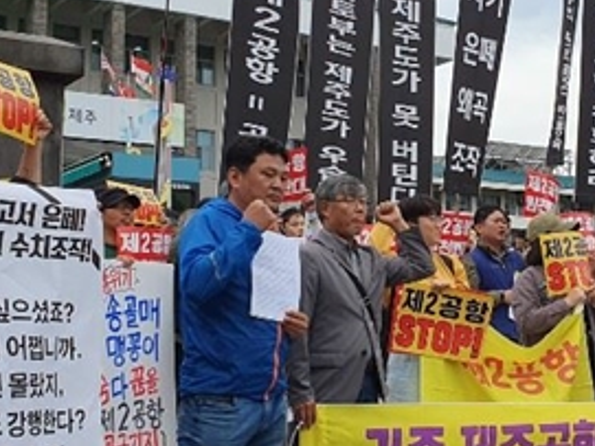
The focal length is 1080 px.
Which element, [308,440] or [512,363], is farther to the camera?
[512,363]

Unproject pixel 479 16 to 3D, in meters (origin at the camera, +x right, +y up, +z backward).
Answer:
(2.12, 2.42, -12.52)

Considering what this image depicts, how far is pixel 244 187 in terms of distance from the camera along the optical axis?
4.14m

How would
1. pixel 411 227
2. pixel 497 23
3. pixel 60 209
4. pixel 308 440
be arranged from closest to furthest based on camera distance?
pixel 60 209 < pixel 308 440 < pixel 411 227 < pixel 497 23

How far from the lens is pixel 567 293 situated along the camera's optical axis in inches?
237

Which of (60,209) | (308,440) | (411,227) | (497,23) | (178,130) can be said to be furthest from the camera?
(178,130)

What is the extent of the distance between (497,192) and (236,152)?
4973cm

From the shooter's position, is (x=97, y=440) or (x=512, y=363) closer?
(x=97, y=440)

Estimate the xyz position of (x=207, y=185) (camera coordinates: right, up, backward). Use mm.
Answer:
(-3176, 1352, -40143)

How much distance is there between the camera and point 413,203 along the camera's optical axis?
6.30 meters

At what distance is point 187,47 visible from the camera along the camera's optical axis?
3940 cm

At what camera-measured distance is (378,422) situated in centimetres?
463

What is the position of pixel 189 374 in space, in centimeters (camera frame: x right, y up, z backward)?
(-39, -55, -409)

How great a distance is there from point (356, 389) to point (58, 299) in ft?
5.26

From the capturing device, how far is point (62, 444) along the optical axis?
3.71 m

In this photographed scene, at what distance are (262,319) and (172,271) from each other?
2.25 m

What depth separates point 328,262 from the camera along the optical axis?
4.76 meters

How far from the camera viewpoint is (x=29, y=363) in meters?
3.65

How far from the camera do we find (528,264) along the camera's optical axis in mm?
6812

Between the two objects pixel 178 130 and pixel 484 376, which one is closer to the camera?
pixel 484 376

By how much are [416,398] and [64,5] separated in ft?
113

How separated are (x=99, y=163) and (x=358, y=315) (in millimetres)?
9273

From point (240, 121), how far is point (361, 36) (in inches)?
77.2
